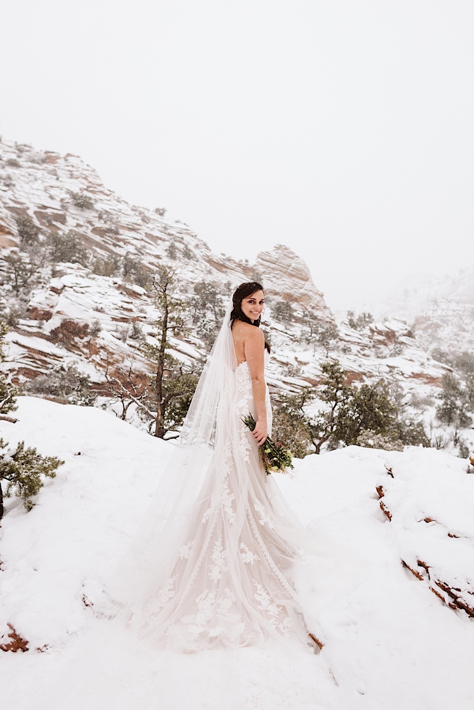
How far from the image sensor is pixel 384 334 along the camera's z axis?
33.5 metres

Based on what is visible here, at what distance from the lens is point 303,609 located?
2352 millimetres

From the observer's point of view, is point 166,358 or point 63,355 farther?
point 63,355

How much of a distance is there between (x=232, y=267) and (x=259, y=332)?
40209mm

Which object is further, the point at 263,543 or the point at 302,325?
the point at 302,325

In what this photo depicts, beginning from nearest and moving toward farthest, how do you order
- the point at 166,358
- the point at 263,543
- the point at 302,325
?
the point at 263,543 → the point at 166,358 → the point at 302,325

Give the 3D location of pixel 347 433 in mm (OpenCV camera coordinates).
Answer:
(5109, 3660, 15070)

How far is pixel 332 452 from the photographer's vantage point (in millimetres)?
7168

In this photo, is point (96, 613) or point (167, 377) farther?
point (167, 377)

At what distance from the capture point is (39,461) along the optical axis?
11.7 ft

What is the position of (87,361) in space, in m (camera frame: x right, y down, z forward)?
(-7.33, 0.30, 15.87)

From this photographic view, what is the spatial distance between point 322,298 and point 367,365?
59.0 feet

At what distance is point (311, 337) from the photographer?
28609 millimetres

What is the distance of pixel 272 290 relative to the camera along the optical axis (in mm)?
41062

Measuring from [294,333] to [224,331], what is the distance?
1055 inches

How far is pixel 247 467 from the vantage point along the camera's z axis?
9.37 feet

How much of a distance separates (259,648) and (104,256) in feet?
106

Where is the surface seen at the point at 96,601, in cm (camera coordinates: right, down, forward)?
(-110, 192, 253)

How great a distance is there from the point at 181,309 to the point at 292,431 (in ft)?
22.3

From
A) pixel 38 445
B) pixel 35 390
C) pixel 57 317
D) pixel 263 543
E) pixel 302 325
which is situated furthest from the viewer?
pixel 302 325

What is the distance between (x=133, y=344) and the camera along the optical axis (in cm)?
1681

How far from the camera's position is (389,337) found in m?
33.2

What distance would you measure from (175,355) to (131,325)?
332 cm
